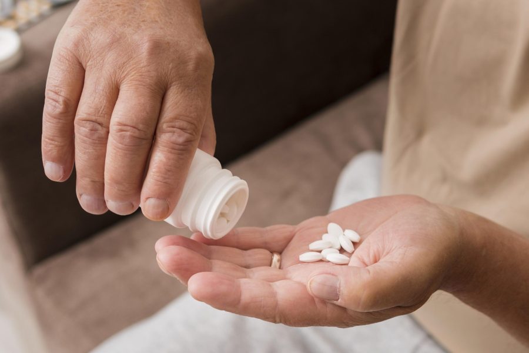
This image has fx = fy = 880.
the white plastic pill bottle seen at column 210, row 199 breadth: 4.3 cm
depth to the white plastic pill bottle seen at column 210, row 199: 49.1 cm
